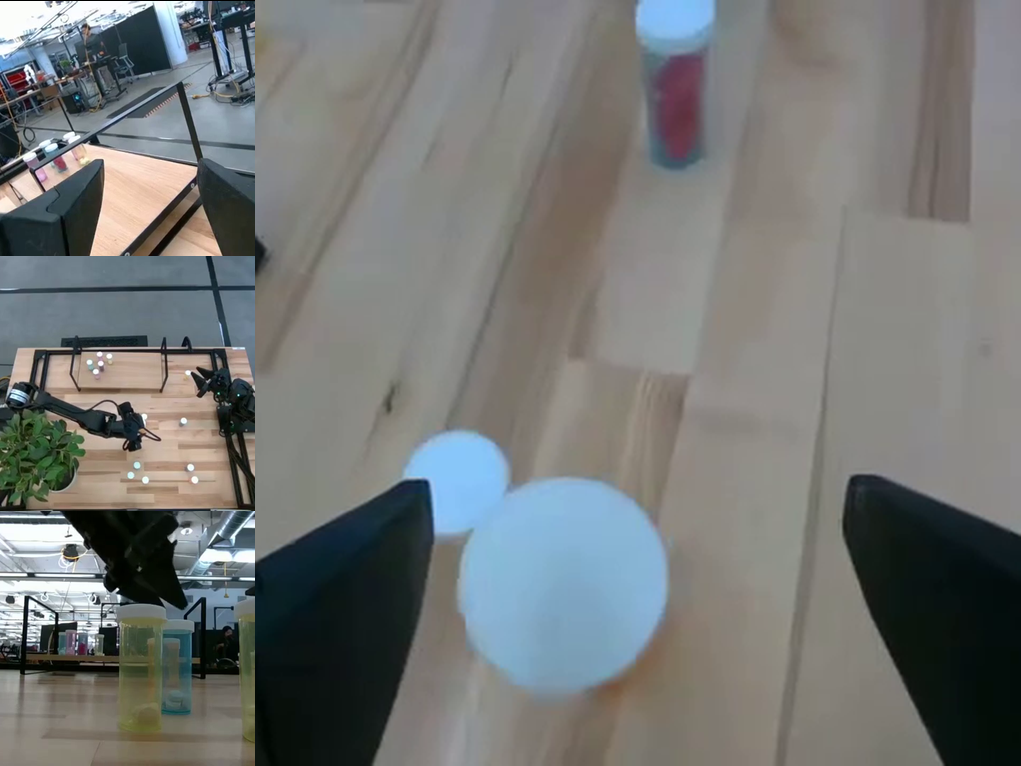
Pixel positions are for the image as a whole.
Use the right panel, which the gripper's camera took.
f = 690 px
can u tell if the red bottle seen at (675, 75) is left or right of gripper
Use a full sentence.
For alignment with the red bottle seen at (675, 75), the direction of travel is right.
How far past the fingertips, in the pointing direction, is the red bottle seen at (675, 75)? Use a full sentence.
The red bottle seen at (675, 75) lies ahead of the gripper tips, along the gripper axis, by 16.8 cm.
